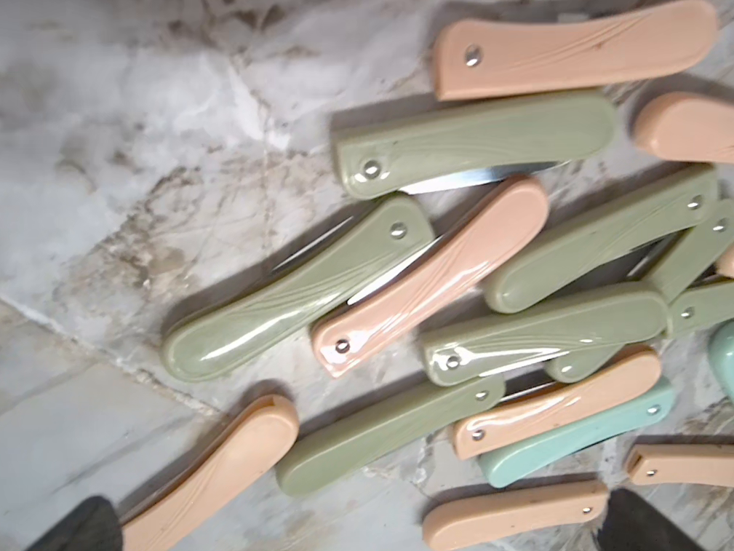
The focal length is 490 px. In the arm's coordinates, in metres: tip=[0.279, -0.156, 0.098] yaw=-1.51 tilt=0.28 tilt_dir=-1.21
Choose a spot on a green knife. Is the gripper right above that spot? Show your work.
Green knife: pixel (409, 415)
Going straight down, the gripper lands at: (299, 312)
Error right in the image ≈ 0.041 m
Error up in the image ≈ -0.051 m
Image right, in the arm's axes = (cos(yaw), sin(yaw)) = (cos(-1.51), sin(-1.51)) = (0.061, -0.998)
Image up, in the arm's axes = (-sin(yaw), cos(yaw)) = (0.998, 0.061)
Move = error right × image right + error up × image up = 0.041 × (0.061, -0.998) + (-0.051) × (0.998, 0.061) = (-0.048, -0.044) m
Goal = tip + move = (0.279, -0.156) + (-0.048, -0.044) = (0.231, -0.200) m
Length of the move = √((-0.048)² + (-0.044)²) = 0.065 m
Lined up (within 0.02 m)? 0.065 ≥ 0.02, so no
